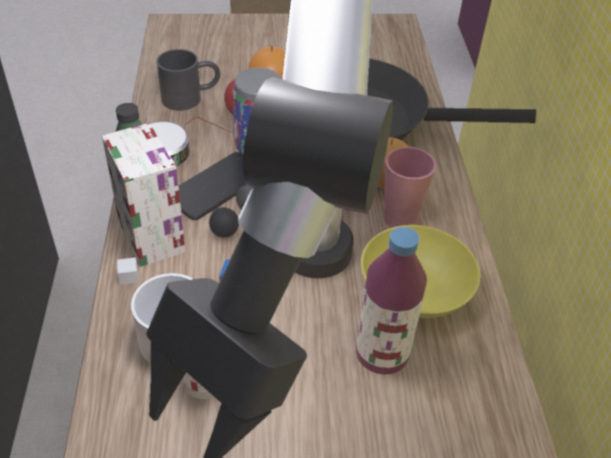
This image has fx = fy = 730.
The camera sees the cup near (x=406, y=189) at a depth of 98.9 cm.
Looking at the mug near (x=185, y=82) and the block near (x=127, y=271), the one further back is the mug.
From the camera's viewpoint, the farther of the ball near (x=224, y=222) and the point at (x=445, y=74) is the point at (x=445, y=74).
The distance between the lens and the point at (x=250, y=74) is 110.3 cm.
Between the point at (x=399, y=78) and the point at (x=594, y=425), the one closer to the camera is the point at (x=594, y=425).
